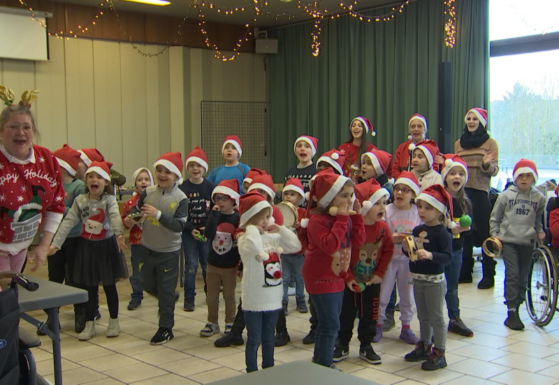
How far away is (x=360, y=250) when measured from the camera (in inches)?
145

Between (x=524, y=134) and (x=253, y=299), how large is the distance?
5339 mm

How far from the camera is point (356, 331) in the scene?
441 centimetres

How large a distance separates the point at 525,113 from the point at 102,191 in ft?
17.0

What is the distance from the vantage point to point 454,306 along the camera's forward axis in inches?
173

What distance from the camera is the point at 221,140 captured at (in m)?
9.87

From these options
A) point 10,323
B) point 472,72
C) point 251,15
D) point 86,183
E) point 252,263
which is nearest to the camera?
point 10,323

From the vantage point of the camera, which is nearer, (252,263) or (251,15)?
(252,263)

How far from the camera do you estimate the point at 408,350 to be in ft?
13.2

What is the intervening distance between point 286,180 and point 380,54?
13.5 ft

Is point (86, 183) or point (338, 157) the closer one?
point (86, 183)

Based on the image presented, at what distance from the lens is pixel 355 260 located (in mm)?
3678

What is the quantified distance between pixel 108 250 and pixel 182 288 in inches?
65.7

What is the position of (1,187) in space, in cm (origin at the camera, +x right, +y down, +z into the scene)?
(-129, -2, 292)

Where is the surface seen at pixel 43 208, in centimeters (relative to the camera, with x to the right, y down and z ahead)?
(-118, 8, 313)

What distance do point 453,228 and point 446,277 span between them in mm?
631

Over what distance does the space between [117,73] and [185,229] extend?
4792 millimetres

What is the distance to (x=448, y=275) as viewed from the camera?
432 centimetres

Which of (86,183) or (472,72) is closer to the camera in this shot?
(86,183)

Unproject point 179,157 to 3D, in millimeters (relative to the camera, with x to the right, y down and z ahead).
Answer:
(-709, -245, 4438)

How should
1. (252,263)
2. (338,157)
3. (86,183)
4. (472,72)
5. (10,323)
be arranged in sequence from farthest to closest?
(472,72), (338,157), (86,183), (252,263), (10,323)

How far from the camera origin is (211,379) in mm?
3496

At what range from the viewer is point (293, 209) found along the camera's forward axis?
3.99 metres
